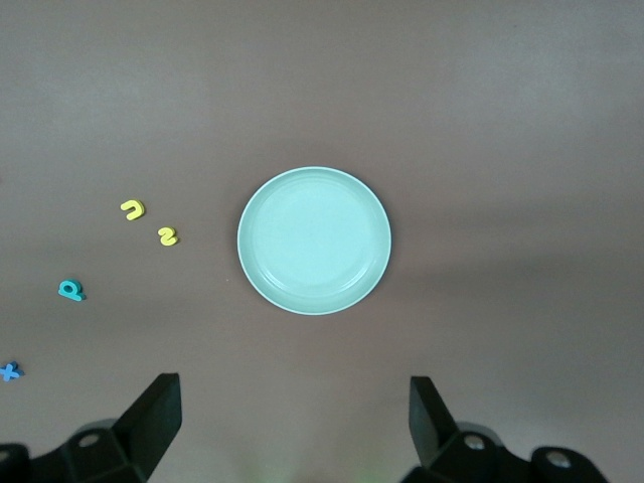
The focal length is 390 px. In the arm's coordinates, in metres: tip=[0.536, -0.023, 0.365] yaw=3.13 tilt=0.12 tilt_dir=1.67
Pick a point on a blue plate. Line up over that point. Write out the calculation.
Blue plate: pixel (314, 233)
Spot straight below the gripper: (309, 225)
Offset right in the image ≈ 0.005 m
Offset up in the image ≈ -0.012 m
Image right, in the arm's axes = (cos(yaw), sin(yaw)) = (cos(3.13), sin(3.13)) = (-1.000, 0.012)
Image up, in the arm's axes = (-sin(yaw), cos(yaw)) = (-0.012, -1.000)
Move = offset right · image right + offset up · image up = 0.005 · (-1.000, 0.012) + (-0.012) · (-0.012, -1.000) = (-0.005, 0.012) m
New position = tip + move = (0.536, -0.023) + (-0.005, 0.012) = (0.531, -0.011) m
Distance to move = √((-0.005)² + 0.012²) = 0.013 m
Lined up already (within 0.02 m)? 0.013 < 0.02, so yes
